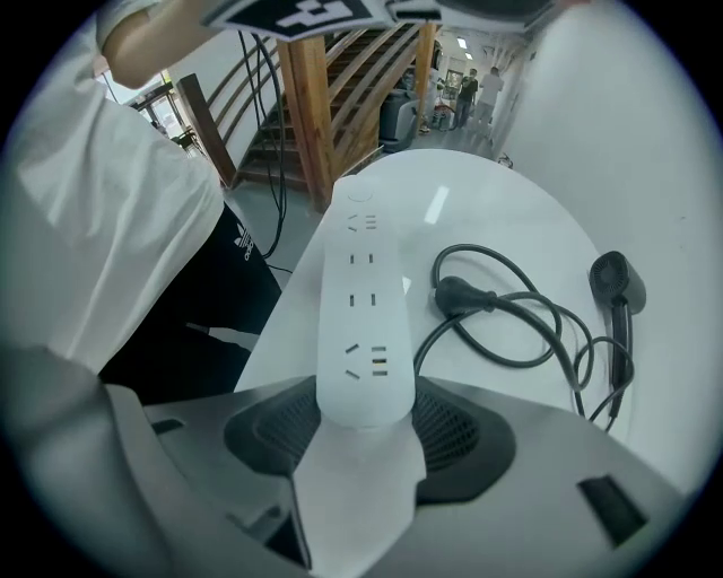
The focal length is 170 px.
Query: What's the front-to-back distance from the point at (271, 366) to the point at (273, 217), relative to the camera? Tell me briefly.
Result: Around 107.2 centimetres deeper.
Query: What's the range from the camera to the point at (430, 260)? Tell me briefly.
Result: Somewhere near 15.0 centimetres.
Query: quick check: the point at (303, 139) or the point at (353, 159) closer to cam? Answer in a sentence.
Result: The point at (303, 139) is closer to the camera.
